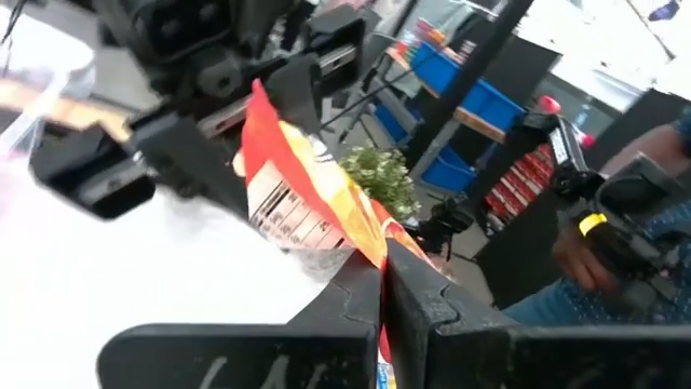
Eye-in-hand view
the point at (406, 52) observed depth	3.02 m
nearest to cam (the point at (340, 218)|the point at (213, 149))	the point at (340, 218)
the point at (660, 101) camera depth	2.17 m
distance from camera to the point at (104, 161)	0.17 m
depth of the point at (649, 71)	3.78 m
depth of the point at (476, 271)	3.02 m
